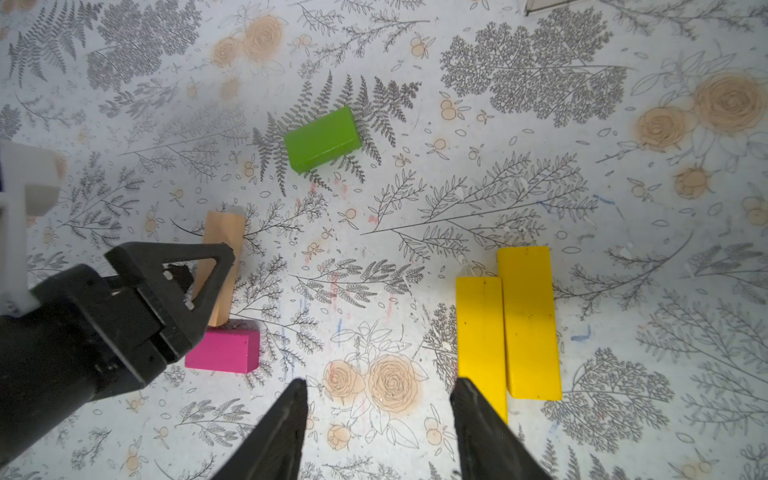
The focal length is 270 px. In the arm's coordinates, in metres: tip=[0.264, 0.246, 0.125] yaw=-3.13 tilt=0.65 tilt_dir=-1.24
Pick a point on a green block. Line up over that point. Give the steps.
Green block: at (326, 139)
Going straight down, the gripper lands at: (415, 334)
Offset right in the picture ≈ -0.068 m
Offset up in the picture ≈ 0.144 m
Picture right, in the arm's axes = (cos(yaw), sin(yaw)) = (cos(-3.13), sin(-3.13)) = (-1.000, -0.012)
Picture up, in the arm's axes = (-sin(yaw), cos(yaw)) = (0.012, -1.000)
Move = offset right * picture right + offset up * picture up = -0.068 * (-1.000, -0.012) + 0.144 * (0.012, -1.000) = (0.070, -0.143) m
New position = tip + move = (0.264, 0.246) + (0.070, -0.143) = (0.334, 0.103) m
Distance to move = sqrt(0.070^2 + (-0.143)^2) = 0.159 m
Lined up already (within 0.02 m)? 0.159 >= 0.02, so no
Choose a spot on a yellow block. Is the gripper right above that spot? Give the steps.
Yellow block: at (524, 262)
Going straight down, the gripper lands at: (415, 334)
Offset right in the picture ≈ 0.075 m
Offset up in the picture ≈ 0.049 m
Picture right, in the arm's axes = (cos(yaw), sin(yaw)) = (cos(-3.13), sin(-3.13)) = (-1.000, -0.012)
Picture up, in the arm's axes = (-sin(yaw), cos(yaw)) = (0.012, -1.000)
Move = offset right * picture right + offset up * picture up = 0.075 * (-1.000, -0.012) + 0.049 * (0.012, -1.000) = (-0.074, -0.050) m
New position = tip + move = (0.264, 0.246) + (-0.074, -0.050) = (0.190, 0.196) m
Distance to move = sqrt((-0.074)^2 + (-0.050)^2) = 0.089 m
Lined up (within 0.02 m)? 0.089 >= 0.02, so no
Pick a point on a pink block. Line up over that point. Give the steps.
Pink block: at (228, 349)
Going straight down, the gripper lands at: (415, 334)
Offset right in the picture ≈ -0.149 m
Offset up in the picture ≈ -0.015 m
Picture right, in the arm's axes = (cos(yaw), sin(yaw)) = (cos(-3.13), sin(-3.13)) = (-1.000, -0.012)
Picture up, in the arm's axes = (-sin(yaw), cos(yaw)) = (0.012, -1.000)
Move = offset right * picture right + offset up * picture up = -0.149 * (-1.000, -0.012) + (-0.015) * (0.012, -1.000) = (0.149, 0.017) m
New position = tip + move = (0.264, 0.246) + (0.149, 0.017) = (0.413, 0.263) m
Distance to move = sqrt(0.149^2 + 0.017^2) = 0.150 m
Lined up already (within 0.02 m)? 0.150 >= 0.02, so no
